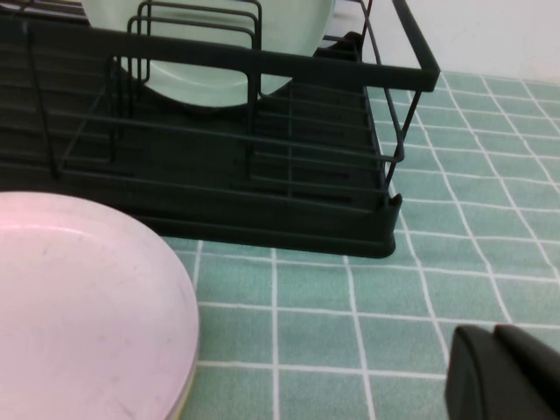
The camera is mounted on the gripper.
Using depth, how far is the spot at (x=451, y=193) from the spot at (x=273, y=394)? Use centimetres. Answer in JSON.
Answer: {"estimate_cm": 22.8}
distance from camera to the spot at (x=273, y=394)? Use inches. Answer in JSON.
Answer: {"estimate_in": 10.5}
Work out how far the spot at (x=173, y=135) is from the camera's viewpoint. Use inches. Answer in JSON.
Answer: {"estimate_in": 16.1}
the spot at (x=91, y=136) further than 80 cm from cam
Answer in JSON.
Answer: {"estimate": false}
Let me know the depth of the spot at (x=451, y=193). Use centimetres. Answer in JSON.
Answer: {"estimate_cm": 41.3}
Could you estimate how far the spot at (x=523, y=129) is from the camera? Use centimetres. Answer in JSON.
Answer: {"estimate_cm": 50.4}
